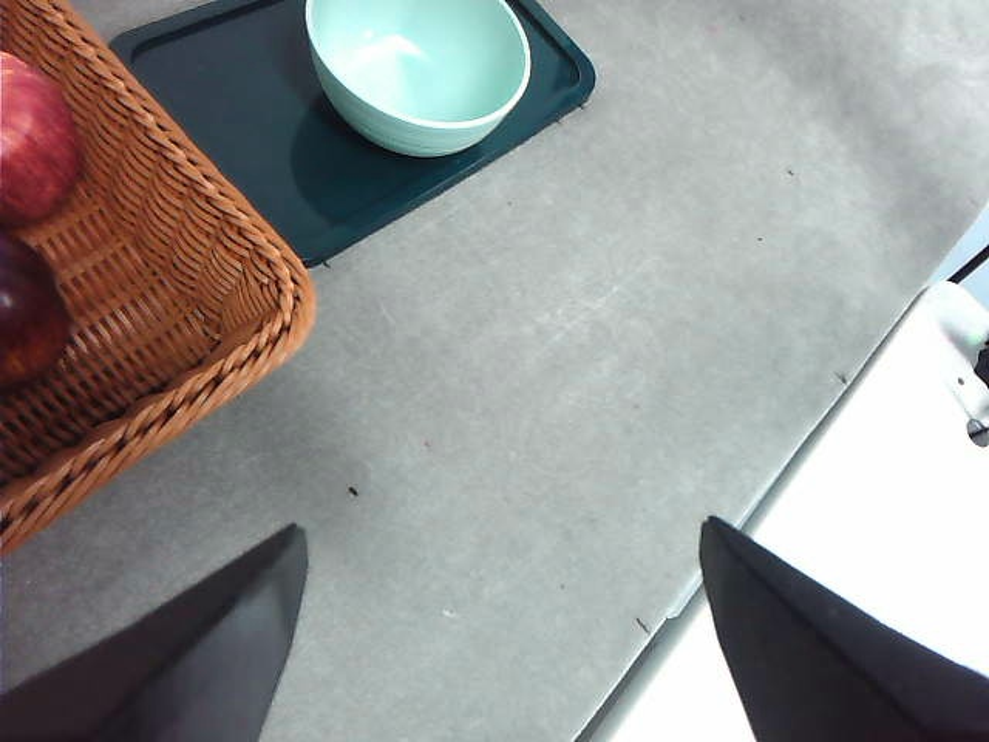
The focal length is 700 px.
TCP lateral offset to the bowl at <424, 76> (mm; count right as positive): -52
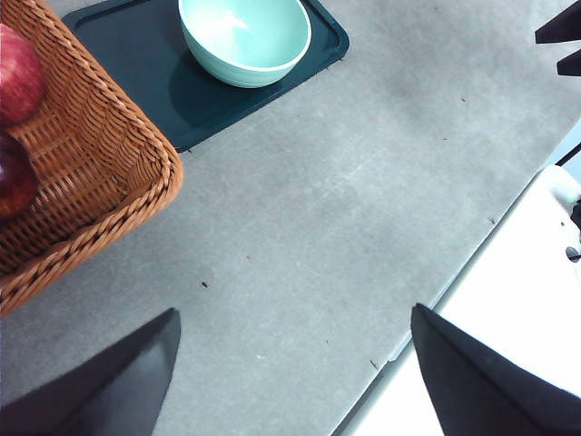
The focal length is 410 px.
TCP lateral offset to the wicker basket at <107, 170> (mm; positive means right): -153
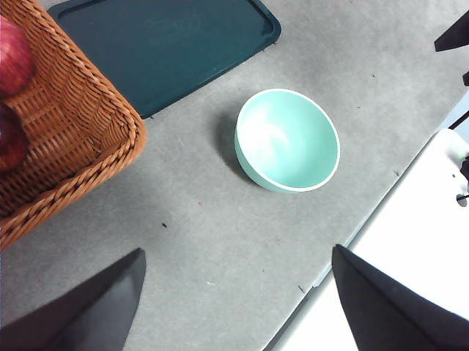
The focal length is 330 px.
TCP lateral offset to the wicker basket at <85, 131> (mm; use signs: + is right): -153
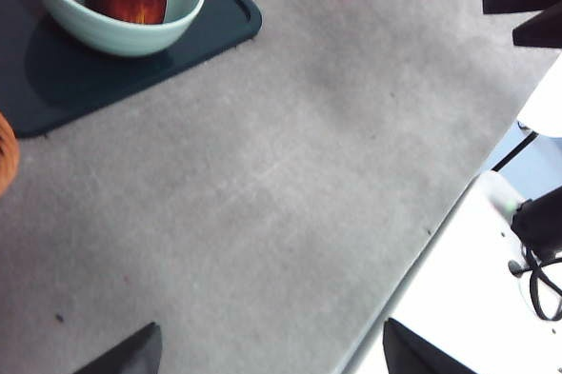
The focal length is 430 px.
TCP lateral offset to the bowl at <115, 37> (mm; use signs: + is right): -108
